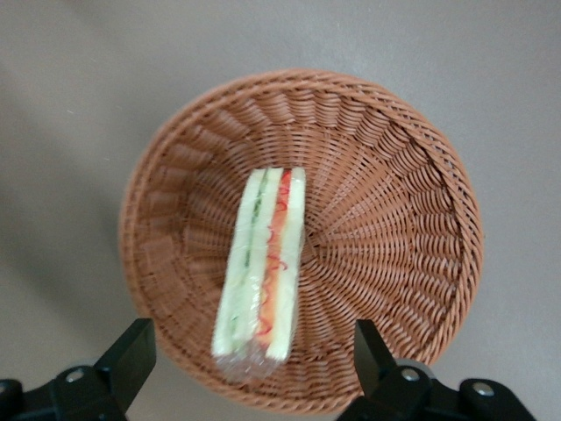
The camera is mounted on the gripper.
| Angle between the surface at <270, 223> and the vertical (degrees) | 46 degrees |
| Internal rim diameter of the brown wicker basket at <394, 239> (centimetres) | 27.3 centimetres |
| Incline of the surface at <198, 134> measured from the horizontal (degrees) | 57 degrees |
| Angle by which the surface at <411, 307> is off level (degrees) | 55 degrees |
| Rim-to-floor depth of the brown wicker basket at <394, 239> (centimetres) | 4.5 centimetres |
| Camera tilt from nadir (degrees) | 12 degrees |
